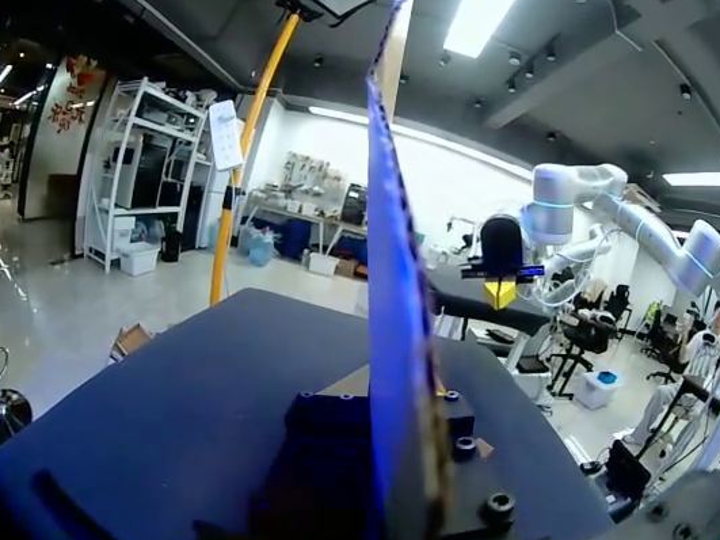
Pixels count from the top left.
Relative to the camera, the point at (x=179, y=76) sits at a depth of 9 ft.
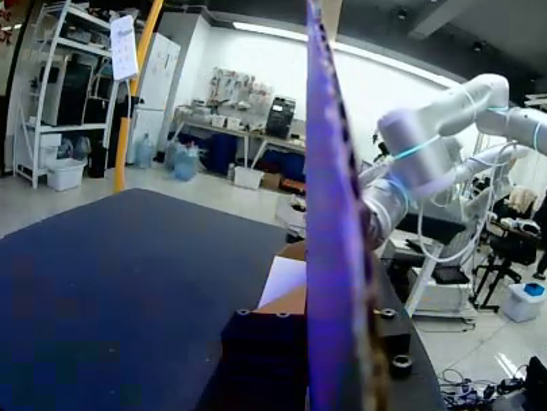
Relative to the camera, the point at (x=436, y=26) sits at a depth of 9 ft.
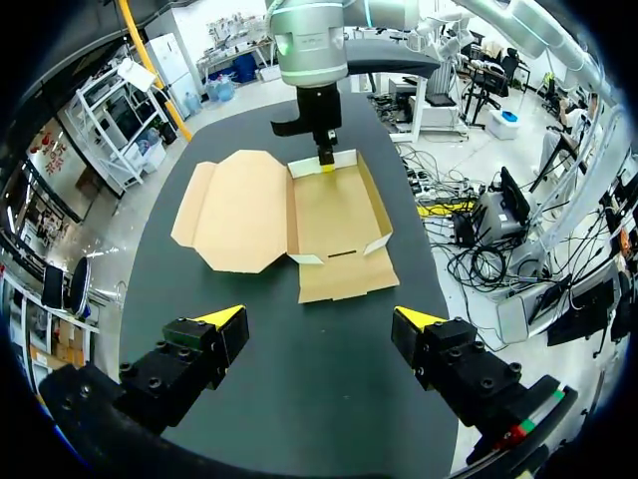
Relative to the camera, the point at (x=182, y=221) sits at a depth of 1 ft.
